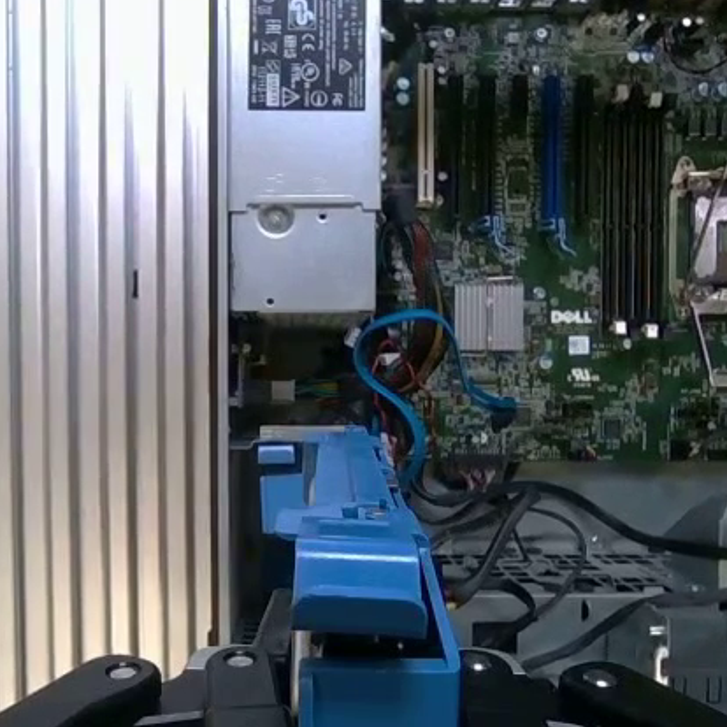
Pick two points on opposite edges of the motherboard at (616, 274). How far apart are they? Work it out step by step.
Actual span ~ 28.2 cm
Edge pixels: (616, 11), (616, 459)
Span in the image = 459 - 11 = 448 px
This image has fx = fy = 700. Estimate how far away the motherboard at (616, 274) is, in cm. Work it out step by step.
Distance = focal length * actual span / span in the image = 700 * 28.2 / 448 = 44.1 cm
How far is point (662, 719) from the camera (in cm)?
10.2
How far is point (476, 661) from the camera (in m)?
0.12
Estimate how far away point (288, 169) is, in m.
0.30
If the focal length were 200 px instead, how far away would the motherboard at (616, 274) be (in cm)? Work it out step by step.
Distance = focal length * actual span / span in the image = 200 * 28.2 / 448 = 12.6 cm
